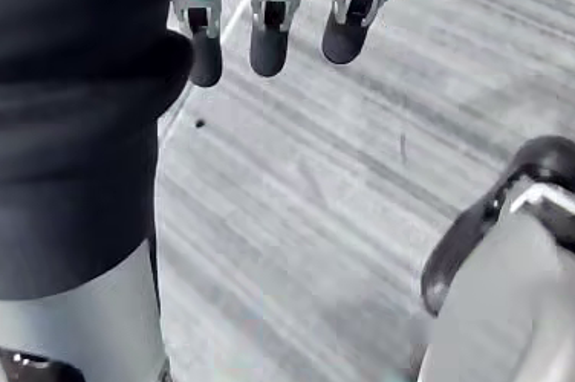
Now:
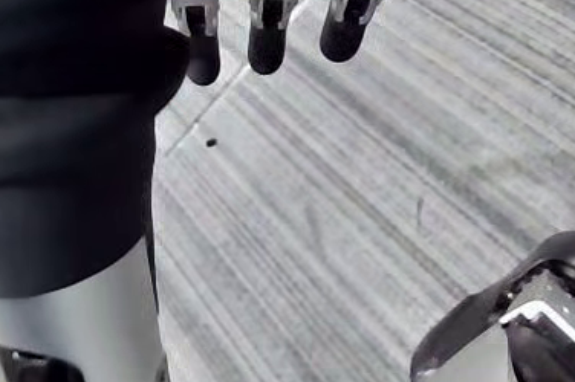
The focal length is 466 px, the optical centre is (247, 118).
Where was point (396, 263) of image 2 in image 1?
[391, 198]
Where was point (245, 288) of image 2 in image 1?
[258, 251]
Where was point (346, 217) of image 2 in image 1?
[338, 166]
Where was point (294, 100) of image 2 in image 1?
hidden
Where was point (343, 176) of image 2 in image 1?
[328, 129]
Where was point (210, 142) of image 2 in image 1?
[199, 123]
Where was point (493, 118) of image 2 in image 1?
[454, 48]
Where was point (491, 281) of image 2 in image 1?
[477, 196]
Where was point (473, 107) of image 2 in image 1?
[434, 42]
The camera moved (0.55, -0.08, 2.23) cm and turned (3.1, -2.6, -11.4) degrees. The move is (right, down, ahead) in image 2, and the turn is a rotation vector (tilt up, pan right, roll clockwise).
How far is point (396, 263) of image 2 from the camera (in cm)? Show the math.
In image 1: (391, 198)
Lens distortion: small
With the camera's turn undone = (391, 198) rotated by (-3.1, 2.6, 11.4) degrees = (395, 255)
Shift in y = 255 - 263 = -8 px, too small to triangulate
Depth by eye ≈ 42.3 cm
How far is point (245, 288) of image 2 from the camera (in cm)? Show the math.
In image 1: (258, 251)
Lens distortion: small
With the camera's turn undone = (258, 251) rotated by (-3.1, 2.6, 11.4) degrees = (250, 280)
Shift in y = 280 - 288 = -8 px, too small to triangulate
Depth by eye ≈ 47.7 cm
